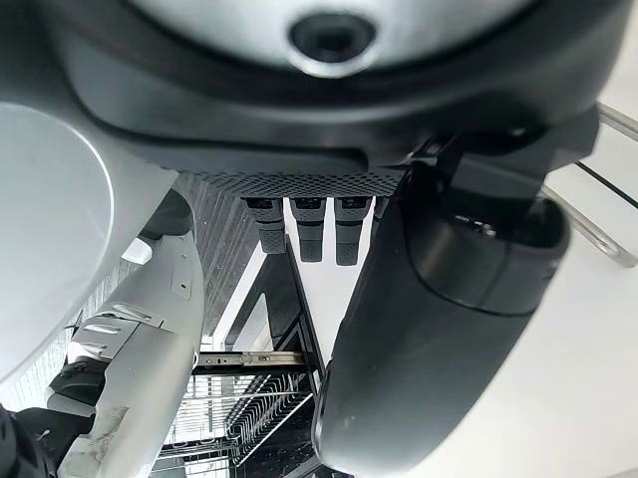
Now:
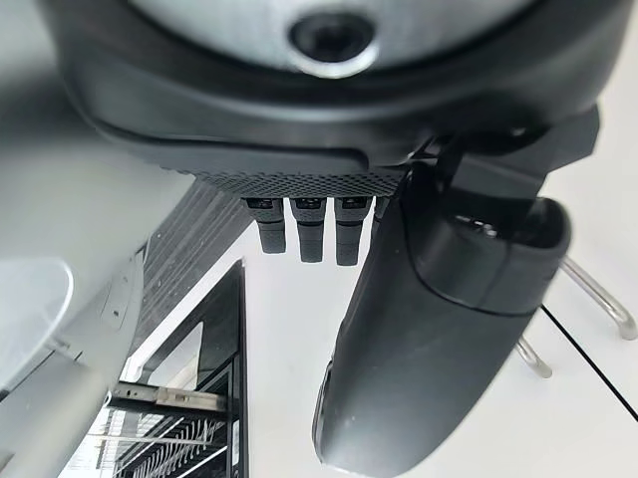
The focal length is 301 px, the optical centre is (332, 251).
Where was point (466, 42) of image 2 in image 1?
on the gripper
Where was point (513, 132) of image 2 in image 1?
on the gripper
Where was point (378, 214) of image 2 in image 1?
on the gripper
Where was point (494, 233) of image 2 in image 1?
on the gripper
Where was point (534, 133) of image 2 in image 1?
on the gripper
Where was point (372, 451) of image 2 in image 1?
moved
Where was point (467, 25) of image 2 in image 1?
on the gripper
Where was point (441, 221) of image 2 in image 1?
on the gripper
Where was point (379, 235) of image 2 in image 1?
on the gripper
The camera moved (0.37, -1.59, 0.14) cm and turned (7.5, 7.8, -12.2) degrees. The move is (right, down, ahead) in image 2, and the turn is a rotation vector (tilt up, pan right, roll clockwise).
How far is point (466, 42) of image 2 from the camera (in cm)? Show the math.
Same point in image 1: it moves with the camera, so can't triangulate
Depth by eye: about 4.2 cm
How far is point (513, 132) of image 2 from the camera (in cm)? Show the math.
Same point in image 1: it moves with the camera, so can't triangulate
Depth by eye: about 5.1 cm
